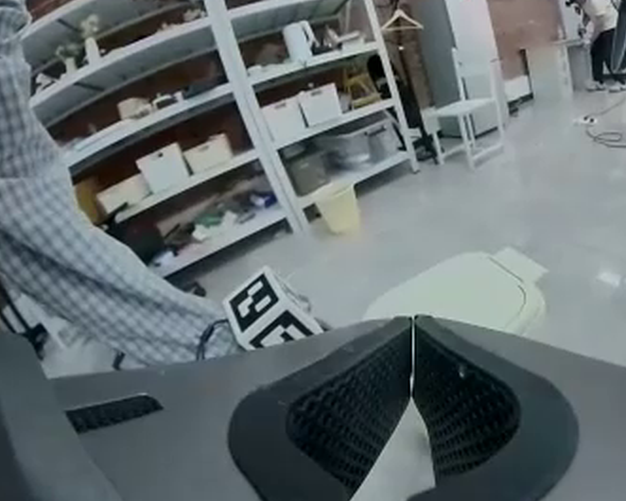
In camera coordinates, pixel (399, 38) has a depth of 1.9 m.
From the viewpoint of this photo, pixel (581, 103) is 1.9 m away.
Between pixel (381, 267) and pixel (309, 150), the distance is 1.2 m.
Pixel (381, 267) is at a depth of 1.3 m.
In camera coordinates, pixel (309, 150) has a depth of 2.1 m.
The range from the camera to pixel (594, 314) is 0.6 m.
